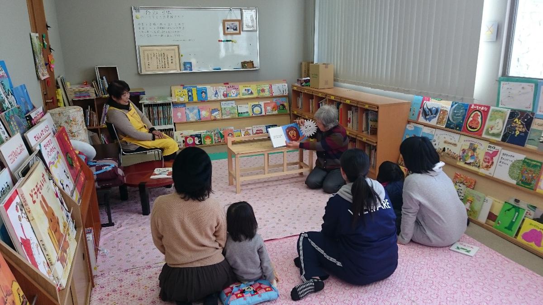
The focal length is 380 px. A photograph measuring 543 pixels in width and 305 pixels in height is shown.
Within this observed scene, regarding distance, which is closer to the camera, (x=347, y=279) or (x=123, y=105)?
(x=347, y=279)

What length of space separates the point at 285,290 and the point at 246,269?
35cm

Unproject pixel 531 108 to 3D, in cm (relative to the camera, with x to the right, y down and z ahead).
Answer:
(206, -35, 300)

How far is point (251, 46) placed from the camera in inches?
246

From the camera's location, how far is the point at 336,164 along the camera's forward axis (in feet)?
13.8

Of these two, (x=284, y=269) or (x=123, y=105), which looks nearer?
(x=284, y=269)

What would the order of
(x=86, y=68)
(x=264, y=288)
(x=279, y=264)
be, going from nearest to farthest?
(x=264, y=288) → (x=279, y=264) → (x=86, y=68)

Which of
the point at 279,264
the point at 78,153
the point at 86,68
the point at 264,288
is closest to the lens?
the point at 264,288

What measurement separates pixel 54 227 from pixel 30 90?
208 centimetres

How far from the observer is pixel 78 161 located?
304 centimetres

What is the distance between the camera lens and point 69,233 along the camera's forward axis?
2004 mm

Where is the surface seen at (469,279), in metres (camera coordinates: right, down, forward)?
(1.32, 0.84, 2.52)

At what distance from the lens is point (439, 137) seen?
3799mm

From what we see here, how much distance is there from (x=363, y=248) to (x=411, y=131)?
2.20m

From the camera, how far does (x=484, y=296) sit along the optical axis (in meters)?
2.35

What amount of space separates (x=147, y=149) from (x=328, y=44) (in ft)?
10.8

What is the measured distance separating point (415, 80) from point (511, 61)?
3.48 ft

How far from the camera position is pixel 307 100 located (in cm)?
593

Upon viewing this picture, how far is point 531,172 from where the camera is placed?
116 inches

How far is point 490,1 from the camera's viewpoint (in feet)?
10.8

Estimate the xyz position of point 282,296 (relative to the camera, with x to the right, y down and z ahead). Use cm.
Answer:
(7, 91, 239)

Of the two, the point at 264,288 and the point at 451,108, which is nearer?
the point at 264,288

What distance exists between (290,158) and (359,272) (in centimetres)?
325
